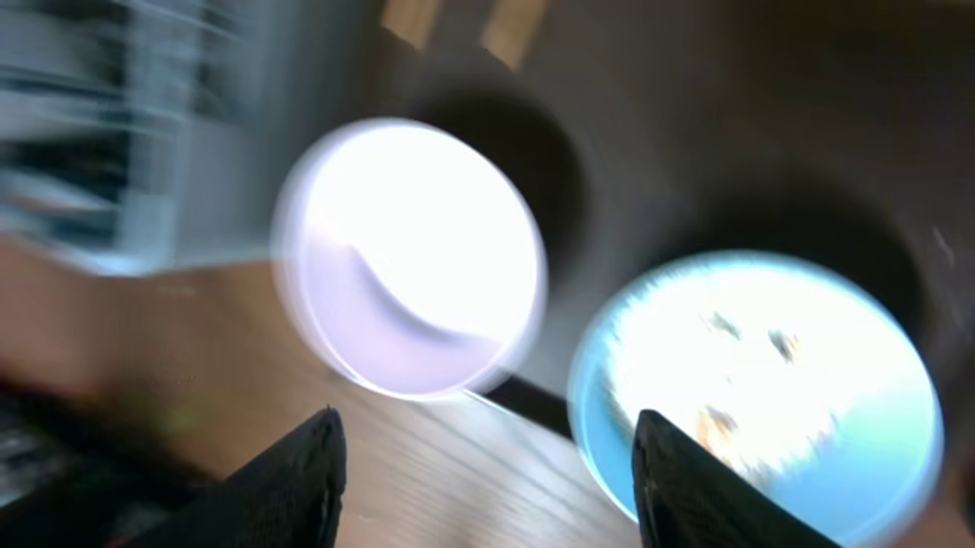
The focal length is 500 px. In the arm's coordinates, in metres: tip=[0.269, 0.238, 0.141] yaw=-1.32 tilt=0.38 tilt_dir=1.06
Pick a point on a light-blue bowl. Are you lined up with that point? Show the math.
Light-blue bowl: pixel (858, 493)
Spot straight below the gripper: (572, 293)
Offset right in the image ≈ 0.115 m
Offset up in the image ≈ -0.066 m
Image right, in the arm's axes = (cos(yaw), sin(yaw)) = (cos(-1.32), sin(-1.32)) = (0.248, -0.969)
Image up, in the arm's axes = (-sin(yaw), cos(yaw)) = (0.969, 0.248)
Move = offset right × image right + offset up × image up = 0.115 × (0.248, -0.969) + (-0.066) × (0.969, 0.248) = (-0.035, -0.128) m
Goal = tip + move = (0.269, 0.238) + (-0.035, -0.128) = (0.234, 0.110) m
Length of the move = √((-0.035)² + (-0.128)²) = 0.133 m
Lined up (within 0.02 m)? 0.133 ≥ 0.02, so no
